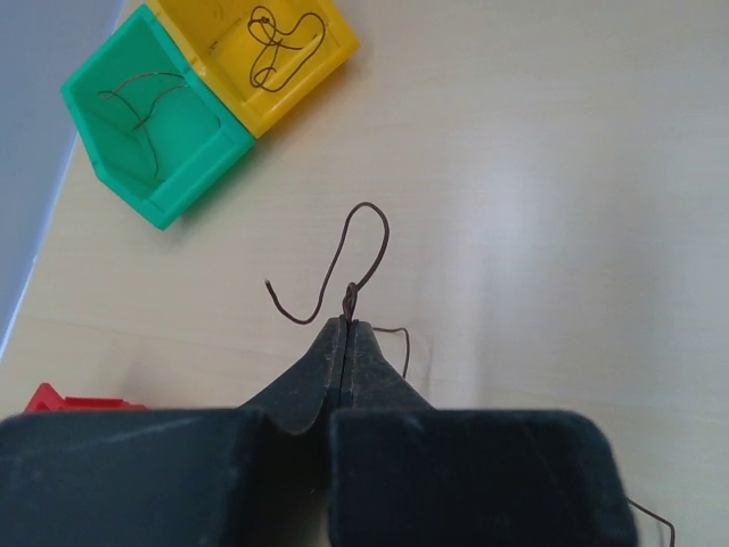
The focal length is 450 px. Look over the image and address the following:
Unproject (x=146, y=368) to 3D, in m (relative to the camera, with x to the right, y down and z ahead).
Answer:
(-0.199, 0.080, 0.398)

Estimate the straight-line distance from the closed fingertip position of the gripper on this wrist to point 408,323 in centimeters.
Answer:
17.2

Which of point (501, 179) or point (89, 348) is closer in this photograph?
point (501, 179)

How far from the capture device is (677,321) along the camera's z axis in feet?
0.839

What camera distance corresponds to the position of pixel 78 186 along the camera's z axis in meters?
0.517

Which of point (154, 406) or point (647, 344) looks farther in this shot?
point (154, 406)

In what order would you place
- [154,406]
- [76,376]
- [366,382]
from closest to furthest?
[366,382] → [154,406] → [76,376]

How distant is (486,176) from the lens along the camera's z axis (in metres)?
0.326

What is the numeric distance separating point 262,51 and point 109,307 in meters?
0.296

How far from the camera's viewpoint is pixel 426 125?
1.176 ft

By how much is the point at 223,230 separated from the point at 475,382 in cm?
26.1

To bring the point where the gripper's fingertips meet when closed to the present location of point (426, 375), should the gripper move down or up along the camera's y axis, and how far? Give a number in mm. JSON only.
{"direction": "down", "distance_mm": 48}

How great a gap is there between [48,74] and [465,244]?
21.43 inches

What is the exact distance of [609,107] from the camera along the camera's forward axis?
306mm

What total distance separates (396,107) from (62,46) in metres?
0.455

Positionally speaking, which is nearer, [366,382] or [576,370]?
[366,382]

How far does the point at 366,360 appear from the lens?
4.10 inches

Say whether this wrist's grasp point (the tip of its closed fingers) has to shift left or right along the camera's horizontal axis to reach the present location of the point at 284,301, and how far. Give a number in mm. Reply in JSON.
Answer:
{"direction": "left", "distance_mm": 62}

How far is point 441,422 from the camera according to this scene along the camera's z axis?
0.110 feet

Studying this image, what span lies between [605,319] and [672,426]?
67 millimetres

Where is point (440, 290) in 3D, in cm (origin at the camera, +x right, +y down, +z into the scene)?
(5.1, 0.7, 31.6)

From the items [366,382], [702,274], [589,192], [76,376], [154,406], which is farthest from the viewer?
[76,376]

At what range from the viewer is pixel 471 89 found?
35.2cm

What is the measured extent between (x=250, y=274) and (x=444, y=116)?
20.7cm

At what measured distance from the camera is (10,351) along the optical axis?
479 millimetres

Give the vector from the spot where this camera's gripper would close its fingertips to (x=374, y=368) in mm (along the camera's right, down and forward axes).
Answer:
(7, 3, -50)

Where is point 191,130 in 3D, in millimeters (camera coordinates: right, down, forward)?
(-182, -155, 459)
